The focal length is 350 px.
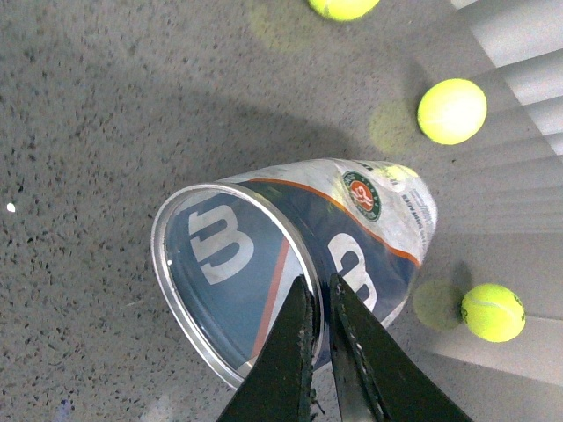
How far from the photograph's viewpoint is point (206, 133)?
8.15 inches

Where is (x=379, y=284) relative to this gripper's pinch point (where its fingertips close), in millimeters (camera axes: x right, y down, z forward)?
(32, 7, 43)

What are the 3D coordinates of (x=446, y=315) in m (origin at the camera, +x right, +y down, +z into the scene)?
(0.193, 0.115, 0.408)

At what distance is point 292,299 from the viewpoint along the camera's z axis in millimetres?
88

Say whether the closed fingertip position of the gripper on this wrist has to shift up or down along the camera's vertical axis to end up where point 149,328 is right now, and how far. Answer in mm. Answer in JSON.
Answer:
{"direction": "down", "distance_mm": 36}

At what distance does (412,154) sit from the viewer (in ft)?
1.24

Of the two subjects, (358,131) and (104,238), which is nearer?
(104,238)

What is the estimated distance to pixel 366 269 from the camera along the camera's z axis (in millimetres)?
139

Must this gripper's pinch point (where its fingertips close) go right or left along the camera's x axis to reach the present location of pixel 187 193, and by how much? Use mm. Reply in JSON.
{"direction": "left", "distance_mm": 42}

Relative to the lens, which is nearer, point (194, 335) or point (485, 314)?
point (194, 335)

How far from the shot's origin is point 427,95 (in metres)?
0.37

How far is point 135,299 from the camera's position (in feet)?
0.57

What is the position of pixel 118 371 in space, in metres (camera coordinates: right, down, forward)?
(-0.079, 0.076, 0.170)

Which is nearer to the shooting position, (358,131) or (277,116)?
(277,116)

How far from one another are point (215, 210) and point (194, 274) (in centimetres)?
2.9

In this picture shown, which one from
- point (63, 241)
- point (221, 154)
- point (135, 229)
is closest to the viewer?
point (63, 241)

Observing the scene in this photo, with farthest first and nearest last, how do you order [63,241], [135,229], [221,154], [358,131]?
[358,131] > [221,154] > [135,229] > [63,241]

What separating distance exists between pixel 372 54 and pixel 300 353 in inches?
13.09

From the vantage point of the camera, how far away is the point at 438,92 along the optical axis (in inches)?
14.27

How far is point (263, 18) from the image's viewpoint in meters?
0.24

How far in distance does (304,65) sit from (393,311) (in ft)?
0.65

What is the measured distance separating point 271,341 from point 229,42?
8.06 inches

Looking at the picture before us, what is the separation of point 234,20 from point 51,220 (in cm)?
16.5

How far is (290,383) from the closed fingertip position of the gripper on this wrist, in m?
0.04

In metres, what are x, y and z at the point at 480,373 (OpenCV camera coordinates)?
(0.260, 0.204, 0.452)

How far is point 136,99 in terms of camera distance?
0.592 feet

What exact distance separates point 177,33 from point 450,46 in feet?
1.34
